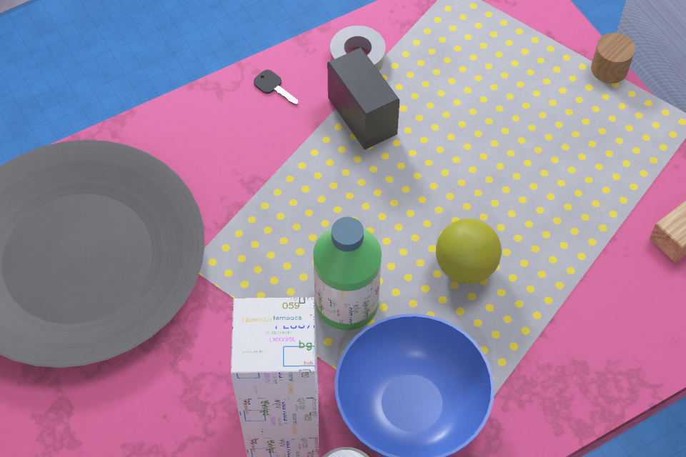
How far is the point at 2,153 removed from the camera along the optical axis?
95.57 inches

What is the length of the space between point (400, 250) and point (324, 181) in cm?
11.8

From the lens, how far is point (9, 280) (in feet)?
4.044

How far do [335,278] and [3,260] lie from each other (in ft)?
1.205

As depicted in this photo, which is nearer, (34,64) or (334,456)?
(334,456)

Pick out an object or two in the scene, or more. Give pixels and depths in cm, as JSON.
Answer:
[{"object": "key", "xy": [272, 85], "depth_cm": 136.3}, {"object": "cylinder", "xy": [612, 58], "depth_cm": 133.7}]

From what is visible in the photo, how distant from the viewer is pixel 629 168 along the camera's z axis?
1308 millimetres

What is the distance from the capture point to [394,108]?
128.3 cm

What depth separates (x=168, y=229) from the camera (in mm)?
1257

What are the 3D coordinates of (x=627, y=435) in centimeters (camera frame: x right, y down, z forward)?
(50.4, 36.8, 212.0)

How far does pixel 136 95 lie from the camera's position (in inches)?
98.52

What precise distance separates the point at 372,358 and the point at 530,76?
1.336 ft

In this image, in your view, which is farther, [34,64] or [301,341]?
[34,64]

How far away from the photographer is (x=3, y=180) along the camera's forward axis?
1278 millimetres

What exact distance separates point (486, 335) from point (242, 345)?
0.324m

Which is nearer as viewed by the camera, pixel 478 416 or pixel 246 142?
pixel 478 416

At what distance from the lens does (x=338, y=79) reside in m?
1.292

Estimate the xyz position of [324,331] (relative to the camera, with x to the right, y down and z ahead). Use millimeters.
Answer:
(-19, 104, 1207)
